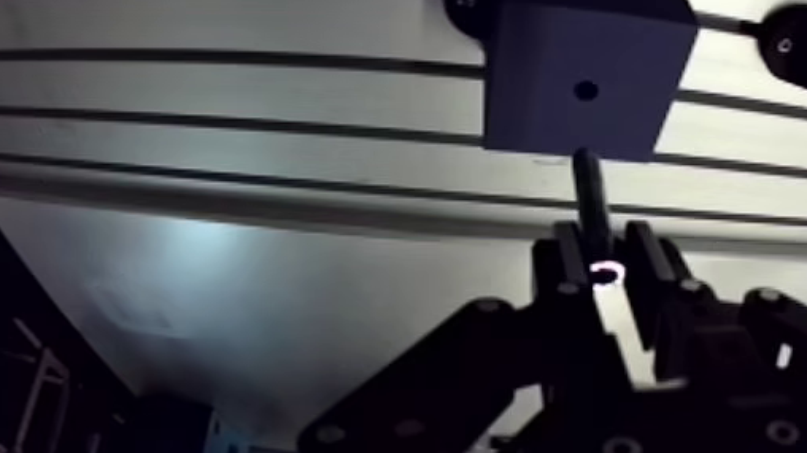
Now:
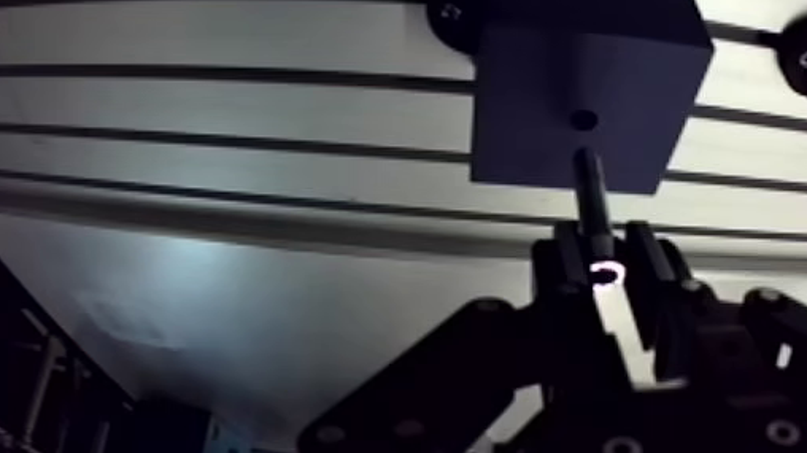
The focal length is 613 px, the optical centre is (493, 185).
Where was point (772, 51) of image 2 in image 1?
[753, 39]
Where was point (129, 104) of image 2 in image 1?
[156, 87]
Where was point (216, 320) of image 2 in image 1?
[226, 306]
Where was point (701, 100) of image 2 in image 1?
[685, 84]
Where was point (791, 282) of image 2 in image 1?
[777, 266]
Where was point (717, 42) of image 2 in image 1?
[703, 30]
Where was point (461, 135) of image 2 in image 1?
[472, 118]
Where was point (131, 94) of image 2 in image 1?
[159, 78]
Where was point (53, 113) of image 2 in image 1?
[79, 97]
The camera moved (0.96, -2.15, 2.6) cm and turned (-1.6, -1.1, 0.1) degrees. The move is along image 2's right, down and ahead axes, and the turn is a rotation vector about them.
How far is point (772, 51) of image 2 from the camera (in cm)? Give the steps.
Same point in image 1: (753, 39)
Lens distortion: too large to triangulate
Estimated depth: about 26.5 cm
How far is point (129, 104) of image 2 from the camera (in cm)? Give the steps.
Same point in image 1: (156, 87)
Lens distortion: too large to triangulate
Estimated depth: about 29.6 cm
